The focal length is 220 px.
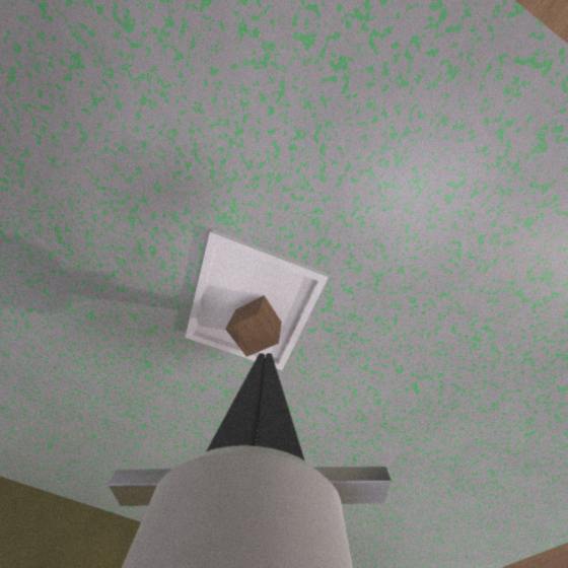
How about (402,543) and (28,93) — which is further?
(402,543)

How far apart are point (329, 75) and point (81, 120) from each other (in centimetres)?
18.1

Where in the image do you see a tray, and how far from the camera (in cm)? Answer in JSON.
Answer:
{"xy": [244, 283], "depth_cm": 20.5}

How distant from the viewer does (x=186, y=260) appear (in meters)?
0.20

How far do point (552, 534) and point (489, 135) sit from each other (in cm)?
58.6

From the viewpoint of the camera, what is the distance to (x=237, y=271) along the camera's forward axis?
201 mm

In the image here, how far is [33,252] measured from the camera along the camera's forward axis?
211 mm

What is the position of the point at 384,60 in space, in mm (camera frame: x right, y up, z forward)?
(64, 141, 140)

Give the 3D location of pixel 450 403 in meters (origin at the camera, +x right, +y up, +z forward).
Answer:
(0.188, -0.134, 0.250)

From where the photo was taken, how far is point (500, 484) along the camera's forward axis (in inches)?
11.86

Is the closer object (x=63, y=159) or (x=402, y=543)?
(x=63, y=159)

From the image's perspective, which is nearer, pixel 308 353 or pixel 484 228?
pixel 484 228

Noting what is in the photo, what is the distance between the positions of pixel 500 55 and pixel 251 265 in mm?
213

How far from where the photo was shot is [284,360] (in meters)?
0.23

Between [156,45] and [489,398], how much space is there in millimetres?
428

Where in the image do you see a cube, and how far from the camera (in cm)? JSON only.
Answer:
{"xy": [255, 327], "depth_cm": 18.4}

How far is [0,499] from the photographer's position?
0.37 m

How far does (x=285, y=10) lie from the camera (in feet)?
0.44

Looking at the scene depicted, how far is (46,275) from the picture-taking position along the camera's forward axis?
220 millimetres
